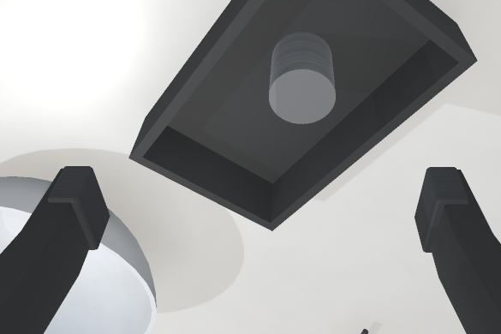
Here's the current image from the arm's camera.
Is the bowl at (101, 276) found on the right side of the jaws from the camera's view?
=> no
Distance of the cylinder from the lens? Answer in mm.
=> about 207 mm
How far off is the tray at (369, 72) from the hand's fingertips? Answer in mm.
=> about 114 mm
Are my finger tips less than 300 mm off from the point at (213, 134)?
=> yes
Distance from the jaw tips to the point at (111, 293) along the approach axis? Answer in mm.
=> about 83 mm
